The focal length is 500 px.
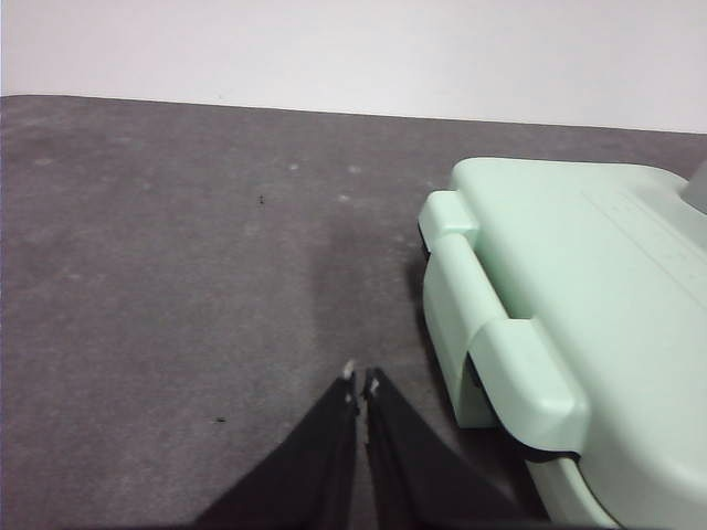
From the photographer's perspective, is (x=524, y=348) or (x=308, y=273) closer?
(x=524, y=348)

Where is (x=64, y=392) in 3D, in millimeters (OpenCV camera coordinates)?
(-150, 64, 255)

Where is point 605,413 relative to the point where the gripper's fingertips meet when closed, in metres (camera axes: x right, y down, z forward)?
(0.080, 0.020, 0.044)

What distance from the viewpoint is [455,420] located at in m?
0.261

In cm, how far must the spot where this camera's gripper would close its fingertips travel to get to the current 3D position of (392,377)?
16.5

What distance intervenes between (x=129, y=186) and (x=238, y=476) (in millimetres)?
320

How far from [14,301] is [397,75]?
1.747ft

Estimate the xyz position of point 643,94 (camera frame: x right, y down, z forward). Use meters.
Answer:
(0.407, -0.248, 0.729)

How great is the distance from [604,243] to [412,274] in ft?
0.484

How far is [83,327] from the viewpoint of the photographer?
0.295 m

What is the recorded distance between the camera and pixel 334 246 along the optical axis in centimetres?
39.5

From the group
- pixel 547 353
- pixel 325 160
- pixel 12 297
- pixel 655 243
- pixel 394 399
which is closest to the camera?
pixel 394 399

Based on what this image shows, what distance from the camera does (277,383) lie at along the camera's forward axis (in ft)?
0.893

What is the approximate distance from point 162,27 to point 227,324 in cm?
47.9

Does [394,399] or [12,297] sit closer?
[394,399]

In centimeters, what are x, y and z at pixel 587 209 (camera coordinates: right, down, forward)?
(12.8, -3.2, 28.6)

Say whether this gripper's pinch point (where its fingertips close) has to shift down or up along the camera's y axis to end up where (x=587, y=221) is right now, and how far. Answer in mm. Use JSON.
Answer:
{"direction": "up", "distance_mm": 54}

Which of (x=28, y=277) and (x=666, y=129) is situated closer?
(x=28, y=277)

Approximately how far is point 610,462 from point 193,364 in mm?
208

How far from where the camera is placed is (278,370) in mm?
280

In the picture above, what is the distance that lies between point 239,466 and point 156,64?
0.576 metres

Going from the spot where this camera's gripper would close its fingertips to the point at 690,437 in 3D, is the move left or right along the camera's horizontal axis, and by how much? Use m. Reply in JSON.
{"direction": "right", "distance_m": 0.101}

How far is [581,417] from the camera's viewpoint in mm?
173

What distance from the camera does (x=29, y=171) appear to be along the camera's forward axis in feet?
1.510

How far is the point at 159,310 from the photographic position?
31.3 centimetres

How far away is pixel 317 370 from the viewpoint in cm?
28.3

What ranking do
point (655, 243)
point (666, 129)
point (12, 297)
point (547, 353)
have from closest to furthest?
point (547, 353) < point (655, 243) < point (12, 297) < point (666, 129)
